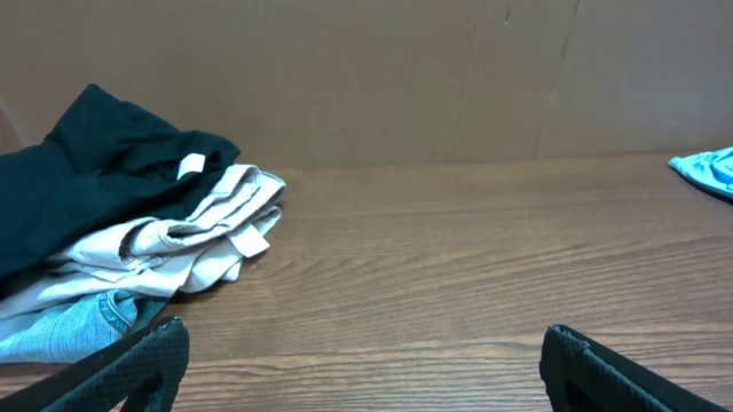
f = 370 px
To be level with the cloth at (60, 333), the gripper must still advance 131 millimeters.
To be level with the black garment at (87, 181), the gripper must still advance 238 millimeters.
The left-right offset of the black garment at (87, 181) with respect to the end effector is 253 millimeters left.
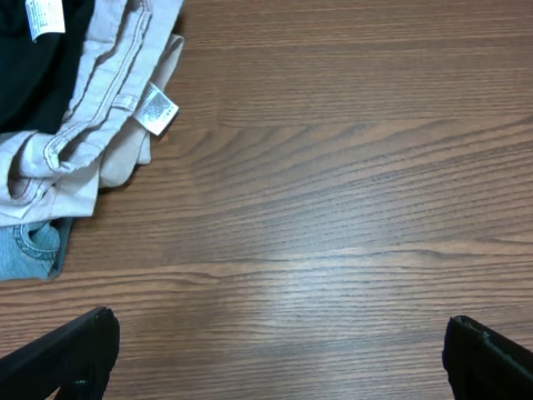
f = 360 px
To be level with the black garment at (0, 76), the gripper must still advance 177 millimeters.
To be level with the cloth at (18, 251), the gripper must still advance 141 millimeters.
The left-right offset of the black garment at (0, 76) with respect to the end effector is 187 millimeters left.
